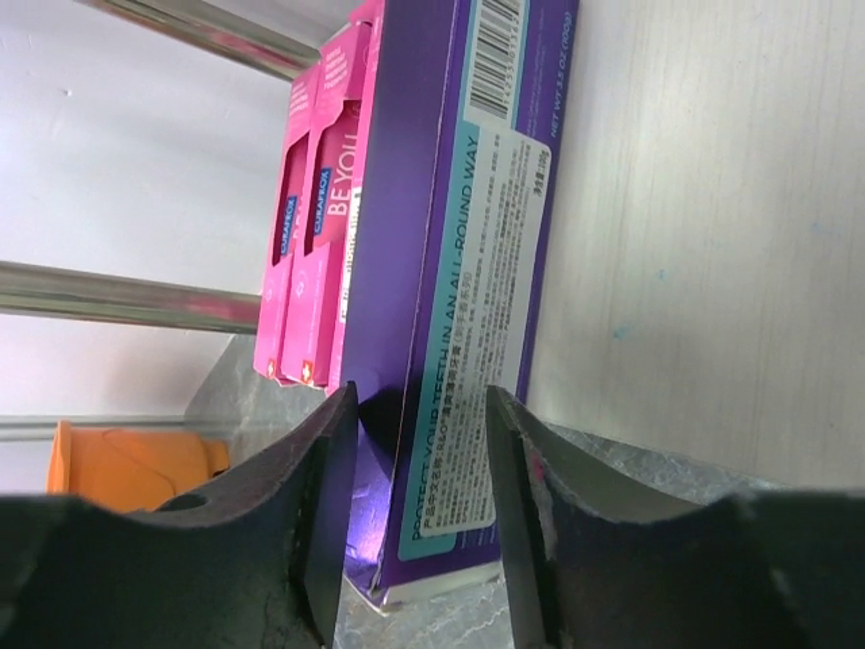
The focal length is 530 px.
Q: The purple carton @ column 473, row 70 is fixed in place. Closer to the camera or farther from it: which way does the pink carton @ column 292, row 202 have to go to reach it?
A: closer
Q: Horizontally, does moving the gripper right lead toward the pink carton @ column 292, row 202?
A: Nope.
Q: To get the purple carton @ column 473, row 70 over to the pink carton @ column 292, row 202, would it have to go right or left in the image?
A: left
